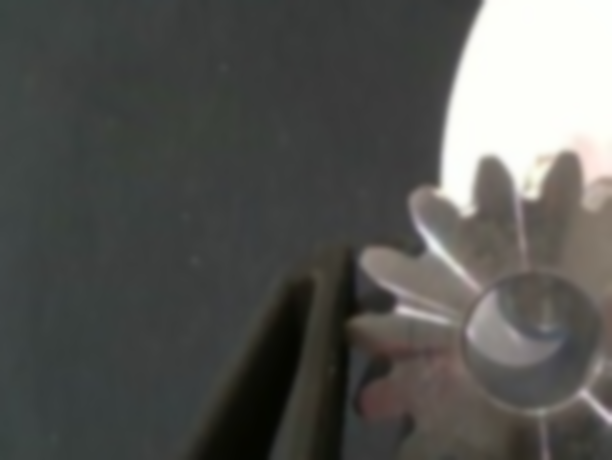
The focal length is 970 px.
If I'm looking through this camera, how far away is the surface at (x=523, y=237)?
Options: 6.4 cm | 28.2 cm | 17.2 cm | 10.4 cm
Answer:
10.4 cm
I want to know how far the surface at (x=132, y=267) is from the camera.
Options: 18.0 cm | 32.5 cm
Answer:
18.0 cm
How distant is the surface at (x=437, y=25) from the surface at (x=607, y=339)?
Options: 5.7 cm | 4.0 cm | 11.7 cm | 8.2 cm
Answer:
8.2 cm
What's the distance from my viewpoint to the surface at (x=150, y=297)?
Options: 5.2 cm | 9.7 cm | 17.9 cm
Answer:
17.9 cm
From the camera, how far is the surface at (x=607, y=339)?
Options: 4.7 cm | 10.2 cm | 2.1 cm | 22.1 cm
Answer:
10.2 cm
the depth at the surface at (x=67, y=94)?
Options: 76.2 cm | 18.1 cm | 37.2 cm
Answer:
18.1 cm
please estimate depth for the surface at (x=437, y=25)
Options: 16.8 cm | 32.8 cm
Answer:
16.8 cm
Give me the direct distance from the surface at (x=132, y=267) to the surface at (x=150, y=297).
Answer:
0.6 cm
